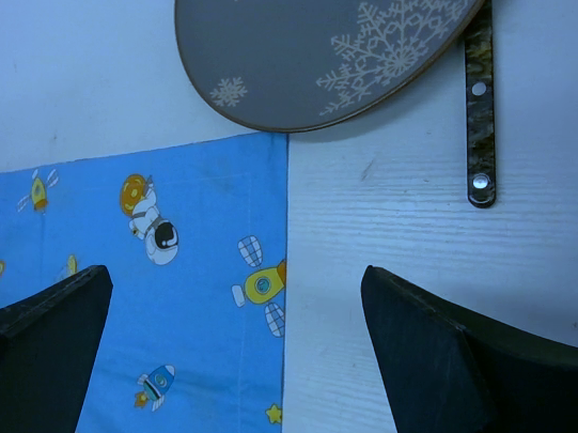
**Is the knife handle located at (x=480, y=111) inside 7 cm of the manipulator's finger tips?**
No.

